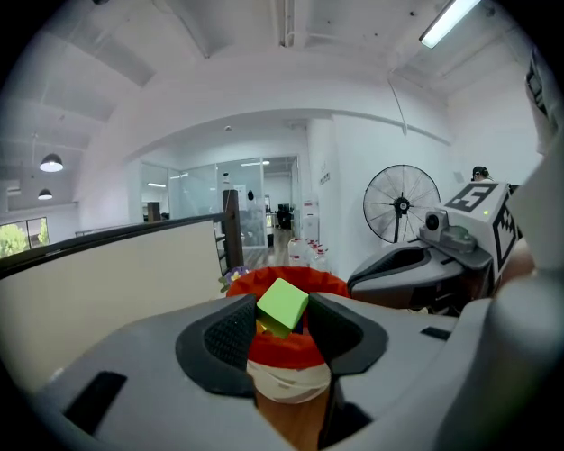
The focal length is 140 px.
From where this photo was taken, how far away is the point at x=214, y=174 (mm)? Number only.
3321
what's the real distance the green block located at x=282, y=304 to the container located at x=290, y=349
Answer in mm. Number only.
52
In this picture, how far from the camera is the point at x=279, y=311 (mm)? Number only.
95
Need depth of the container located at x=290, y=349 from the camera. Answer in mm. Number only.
98
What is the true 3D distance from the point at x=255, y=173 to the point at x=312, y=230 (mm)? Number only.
2054
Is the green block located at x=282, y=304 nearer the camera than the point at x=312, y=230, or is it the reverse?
green block located at x=282, y=304
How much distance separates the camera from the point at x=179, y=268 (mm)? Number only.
570
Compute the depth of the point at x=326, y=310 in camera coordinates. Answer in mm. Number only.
81
